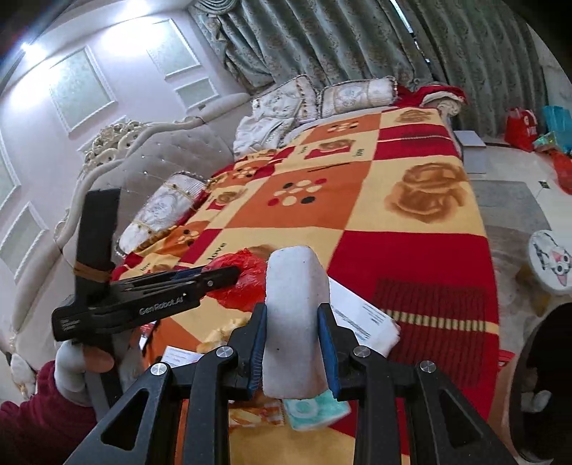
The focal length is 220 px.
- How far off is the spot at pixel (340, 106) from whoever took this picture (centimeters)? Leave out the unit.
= 132.8
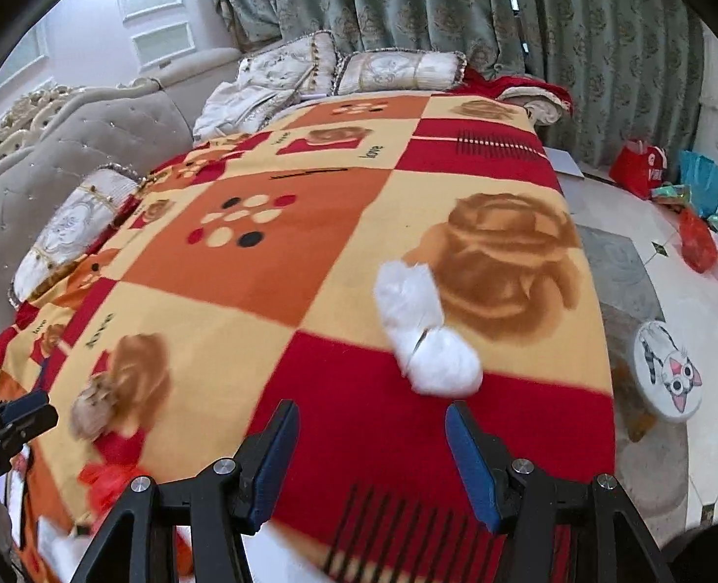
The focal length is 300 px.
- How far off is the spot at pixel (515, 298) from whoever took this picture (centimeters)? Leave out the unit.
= 20.4
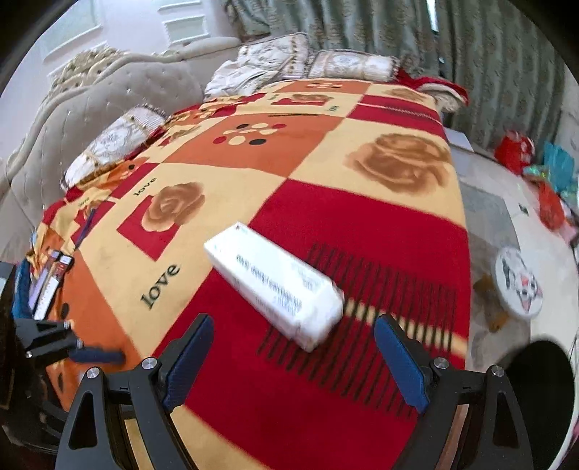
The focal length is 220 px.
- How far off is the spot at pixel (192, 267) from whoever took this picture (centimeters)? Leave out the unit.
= 21.0
